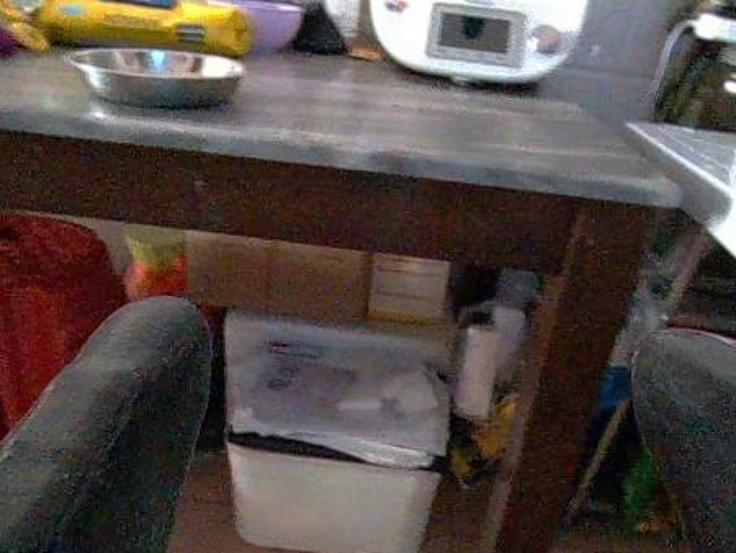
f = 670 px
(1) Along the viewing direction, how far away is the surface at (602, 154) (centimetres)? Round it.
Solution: 59 cm
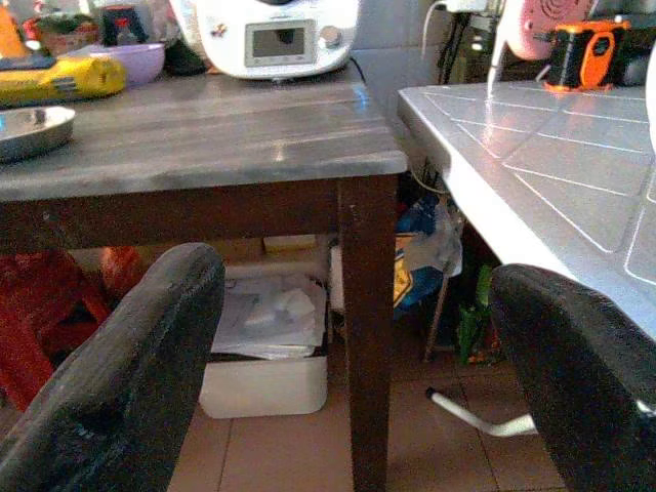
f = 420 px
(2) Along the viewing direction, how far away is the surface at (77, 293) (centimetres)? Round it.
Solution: 85 cm
